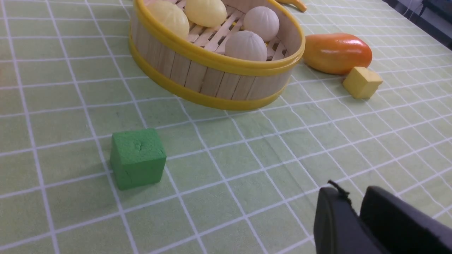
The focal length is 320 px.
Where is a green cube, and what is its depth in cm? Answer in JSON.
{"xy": [138, 155], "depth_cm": 24.7}
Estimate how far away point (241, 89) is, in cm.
35.5
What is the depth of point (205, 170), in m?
0.299
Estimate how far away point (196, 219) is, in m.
0.262
